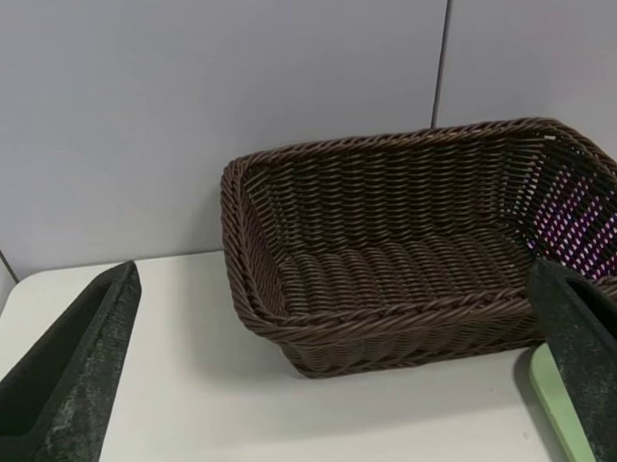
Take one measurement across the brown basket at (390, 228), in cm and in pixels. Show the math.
Actual span ≈ 18.8 cm
Opposite edges: (442, 129), (470, 354)
Span in pixels = √((470 − 442)² + (354 − 129)²) = 227 px
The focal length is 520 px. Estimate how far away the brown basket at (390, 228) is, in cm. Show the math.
Distance = focal length × actual span ÷ span in pixels = 520 × 18.8 ÷ 227 = 43.1 cm
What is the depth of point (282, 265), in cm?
47.0
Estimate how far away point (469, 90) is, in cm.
42.2
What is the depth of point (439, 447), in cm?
35.2
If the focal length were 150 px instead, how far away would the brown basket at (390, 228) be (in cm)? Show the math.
Distance = focal length × actual span ÷ span in pixels = 150 × 18.8 ÷ 227 = 12.4 cm
